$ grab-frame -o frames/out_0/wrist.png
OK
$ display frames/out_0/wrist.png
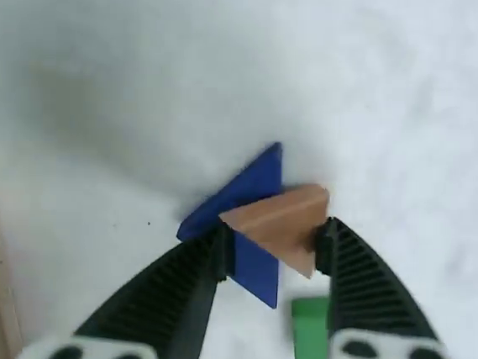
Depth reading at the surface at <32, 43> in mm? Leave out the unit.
91

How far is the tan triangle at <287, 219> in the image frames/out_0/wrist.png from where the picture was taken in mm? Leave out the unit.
109

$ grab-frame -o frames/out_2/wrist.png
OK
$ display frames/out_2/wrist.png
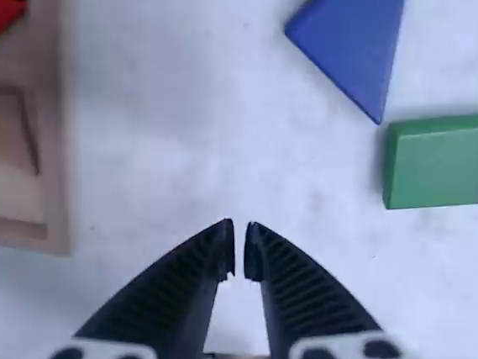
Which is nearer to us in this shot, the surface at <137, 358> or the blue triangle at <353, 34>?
surface at <137, 358>

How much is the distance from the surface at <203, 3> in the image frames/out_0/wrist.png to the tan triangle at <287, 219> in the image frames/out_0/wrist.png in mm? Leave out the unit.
60

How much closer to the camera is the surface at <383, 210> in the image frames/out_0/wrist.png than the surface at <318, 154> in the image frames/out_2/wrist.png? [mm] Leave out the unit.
37

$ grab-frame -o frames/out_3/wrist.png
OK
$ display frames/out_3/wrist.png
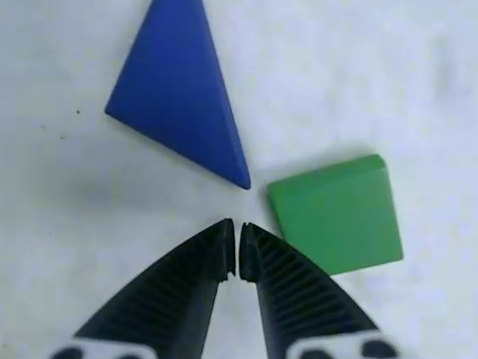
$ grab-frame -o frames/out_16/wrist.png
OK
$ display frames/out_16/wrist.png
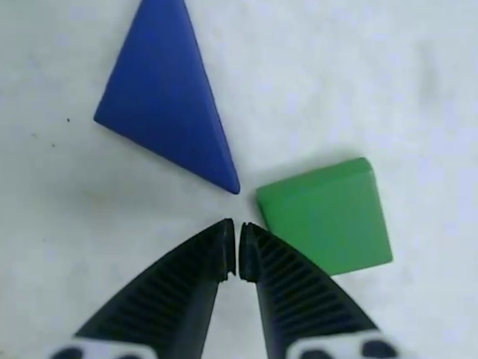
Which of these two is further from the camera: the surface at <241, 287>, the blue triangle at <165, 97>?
surface at <241, 287>

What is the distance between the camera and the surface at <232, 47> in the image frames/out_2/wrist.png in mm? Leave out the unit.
125

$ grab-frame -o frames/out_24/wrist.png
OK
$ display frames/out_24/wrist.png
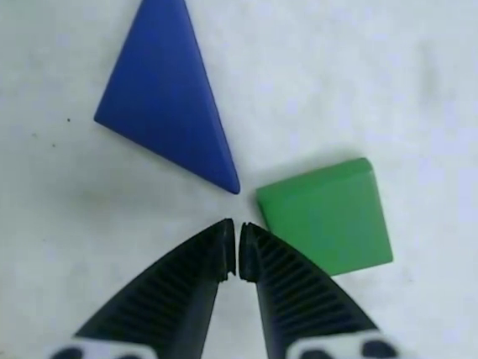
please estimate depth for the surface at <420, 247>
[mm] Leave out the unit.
124

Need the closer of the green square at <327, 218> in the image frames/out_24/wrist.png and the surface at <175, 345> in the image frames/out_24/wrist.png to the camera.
surface at <175, 345> in the image frames/out_24/wrist.png

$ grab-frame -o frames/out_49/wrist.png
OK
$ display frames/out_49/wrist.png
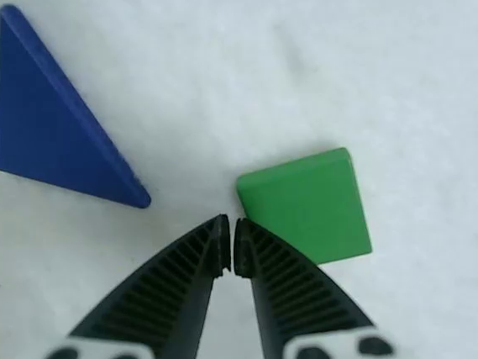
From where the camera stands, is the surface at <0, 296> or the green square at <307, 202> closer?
green square at <307, 202>

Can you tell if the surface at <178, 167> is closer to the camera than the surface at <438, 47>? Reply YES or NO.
NO

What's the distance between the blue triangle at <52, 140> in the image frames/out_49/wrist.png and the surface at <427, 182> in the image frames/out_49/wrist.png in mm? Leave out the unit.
114

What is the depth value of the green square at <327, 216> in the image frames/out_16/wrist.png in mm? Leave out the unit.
114

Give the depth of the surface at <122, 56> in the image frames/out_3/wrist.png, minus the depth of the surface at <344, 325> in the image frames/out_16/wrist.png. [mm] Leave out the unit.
26

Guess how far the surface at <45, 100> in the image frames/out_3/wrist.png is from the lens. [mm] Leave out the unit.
116

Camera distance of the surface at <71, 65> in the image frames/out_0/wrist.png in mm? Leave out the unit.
93

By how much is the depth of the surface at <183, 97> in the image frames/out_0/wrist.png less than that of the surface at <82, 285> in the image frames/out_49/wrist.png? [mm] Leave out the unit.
50

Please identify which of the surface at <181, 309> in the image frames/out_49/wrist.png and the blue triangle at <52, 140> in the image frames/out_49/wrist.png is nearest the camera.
surface at <181, 309> in the image frames/out_49/wrist.png

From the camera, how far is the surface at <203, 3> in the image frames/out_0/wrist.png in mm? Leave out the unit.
81

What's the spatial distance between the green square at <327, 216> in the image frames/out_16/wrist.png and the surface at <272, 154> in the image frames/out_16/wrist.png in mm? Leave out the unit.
26

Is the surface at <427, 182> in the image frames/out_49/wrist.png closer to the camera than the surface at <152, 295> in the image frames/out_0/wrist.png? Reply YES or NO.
NO

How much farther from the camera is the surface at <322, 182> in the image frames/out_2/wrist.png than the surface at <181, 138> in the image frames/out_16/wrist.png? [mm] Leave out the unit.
41

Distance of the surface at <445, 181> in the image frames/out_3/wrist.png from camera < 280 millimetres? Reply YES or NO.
YES

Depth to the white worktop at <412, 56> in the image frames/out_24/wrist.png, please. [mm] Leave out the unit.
102

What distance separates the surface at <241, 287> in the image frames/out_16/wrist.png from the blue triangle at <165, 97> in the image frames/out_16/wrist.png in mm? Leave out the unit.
72

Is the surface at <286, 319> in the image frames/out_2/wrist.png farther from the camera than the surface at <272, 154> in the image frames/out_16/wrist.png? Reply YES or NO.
NO

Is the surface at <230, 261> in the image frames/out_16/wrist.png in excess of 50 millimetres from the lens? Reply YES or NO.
YES

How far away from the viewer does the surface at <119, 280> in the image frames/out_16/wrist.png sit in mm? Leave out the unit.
141

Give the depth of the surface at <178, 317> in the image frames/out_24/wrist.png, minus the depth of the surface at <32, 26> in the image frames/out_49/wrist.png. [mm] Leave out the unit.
-22

